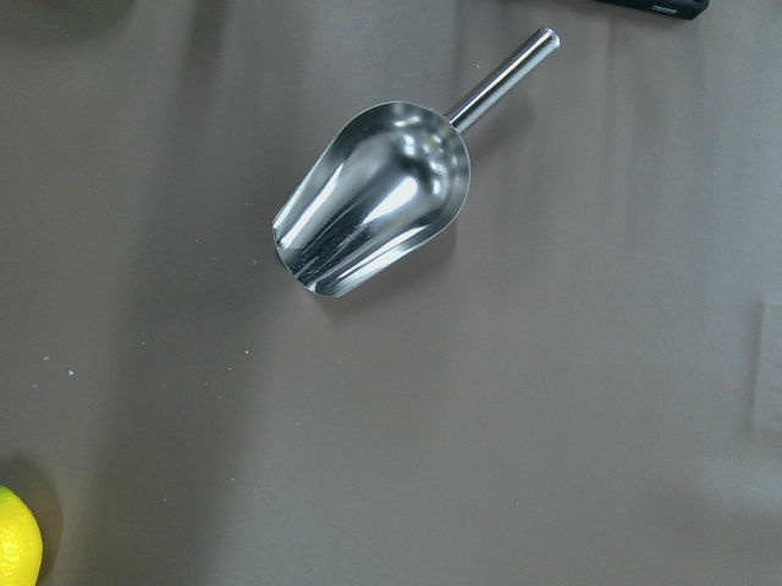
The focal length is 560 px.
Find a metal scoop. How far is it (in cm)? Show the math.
Location: (386, 186)
Edge pixels: (295, 277), (544, 28)
Apparent size = √((544 − 295)² + (277 − 28)²) = 352 px
Actual size ≈ 23.7 cm
Distance = focal length × actual size ÷ apparent size = 560 × 23.7 ÷ 352 = 37.7 cm
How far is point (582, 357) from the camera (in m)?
0.411
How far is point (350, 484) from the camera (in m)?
0.389
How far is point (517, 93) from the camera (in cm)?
42.9
